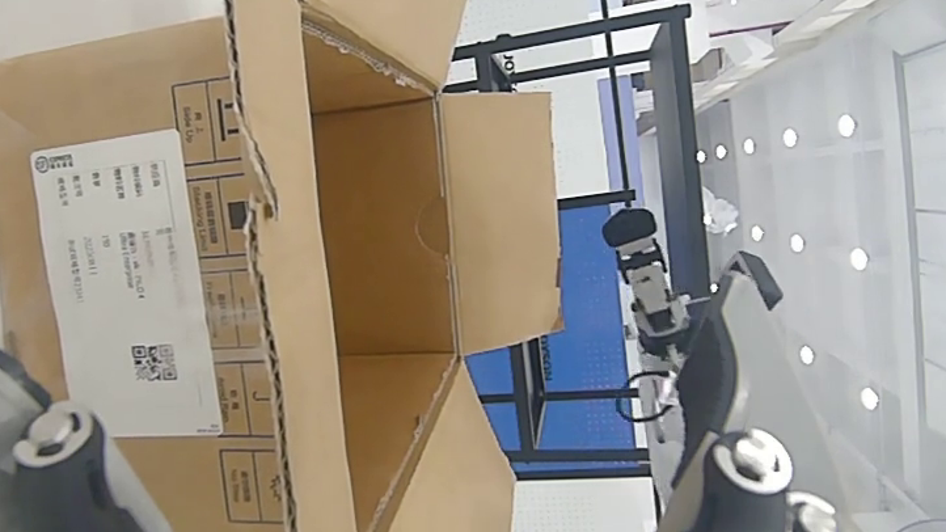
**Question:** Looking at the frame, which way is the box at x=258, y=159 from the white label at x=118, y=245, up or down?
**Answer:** Up.

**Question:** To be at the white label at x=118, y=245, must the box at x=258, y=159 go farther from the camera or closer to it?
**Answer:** Farther.

